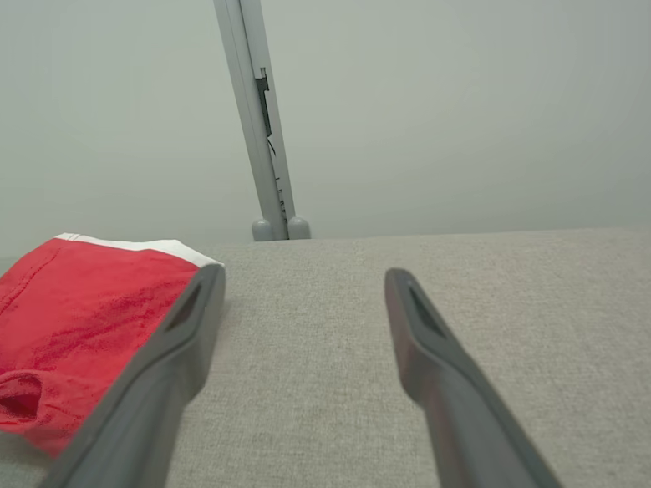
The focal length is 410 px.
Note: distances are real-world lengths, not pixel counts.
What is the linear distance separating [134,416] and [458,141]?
0.64 meters

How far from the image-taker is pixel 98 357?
24.5 cm

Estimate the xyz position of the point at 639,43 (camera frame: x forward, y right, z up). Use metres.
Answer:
(0.533, 0.404, 0.259)

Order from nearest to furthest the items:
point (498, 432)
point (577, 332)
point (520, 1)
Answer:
point (498, 432) < point (577, 332) < point (520, 1)

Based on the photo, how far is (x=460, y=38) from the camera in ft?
1.84

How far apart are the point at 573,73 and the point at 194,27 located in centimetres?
53.9

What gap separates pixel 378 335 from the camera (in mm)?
282

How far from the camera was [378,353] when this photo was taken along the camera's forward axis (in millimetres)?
268

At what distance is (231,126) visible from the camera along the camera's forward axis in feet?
2.20

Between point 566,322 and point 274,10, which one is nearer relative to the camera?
point 566,322

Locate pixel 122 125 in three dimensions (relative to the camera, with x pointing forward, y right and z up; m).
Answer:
(0.696, -0.353, 0.206)

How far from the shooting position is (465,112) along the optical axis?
610mm

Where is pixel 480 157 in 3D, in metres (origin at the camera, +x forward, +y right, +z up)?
(0.641, 0.237, 0.133)

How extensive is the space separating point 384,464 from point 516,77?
55.7cm

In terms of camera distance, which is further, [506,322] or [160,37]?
[160,37]

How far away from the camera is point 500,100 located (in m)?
0.59

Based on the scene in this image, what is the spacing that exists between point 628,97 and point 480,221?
0.26 m

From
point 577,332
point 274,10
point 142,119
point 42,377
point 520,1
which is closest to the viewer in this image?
point 42,377

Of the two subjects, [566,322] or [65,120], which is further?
[65,120]

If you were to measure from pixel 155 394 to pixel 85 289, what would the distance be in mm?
233

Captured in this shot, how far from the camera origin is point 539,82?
57.5 centimetres

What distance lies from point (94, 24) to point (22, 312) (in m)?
0.56

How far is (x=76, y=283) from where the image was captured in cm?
26.4
